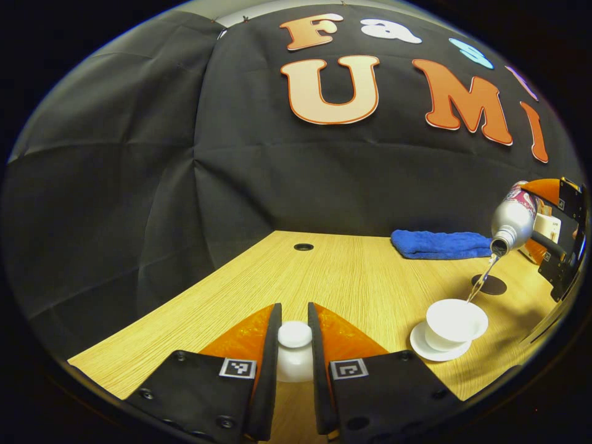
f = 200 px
Operator: Distance, the spot at pixel [340, 278] to the folded blue cloth at pixel [438, 244]? Report lengths in millimeters.
Robot: about 327 millimeters
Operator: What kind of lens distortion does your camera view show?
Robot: The view has strong fisheye distortion, with curved edges and dark corners.
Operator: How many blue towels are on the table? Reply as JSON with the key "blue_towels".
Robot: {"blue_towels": 1}
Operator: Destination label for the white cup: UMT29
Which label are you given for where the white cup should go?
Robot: UMT29
Operator: Any idea how far the spot at pixel [295, 352] is from point [428, 255]? Report lengths in millimeters.
Robot: about 464 millimeters
Operator: Point [306, 90] and the spot at pixel [295, 352]: which one is nearer to the camera?
Robot: the spot at pixel [295, 352]
Operator: I need to know which is nearer the camera, the spot at pixel [340, 278] or the folded blue cloth at pixel [438, 244].
Robot: the spot at pixel [340, 278]
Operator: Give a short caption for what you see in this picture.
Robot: Gripper pouring from a bottle into a white cup
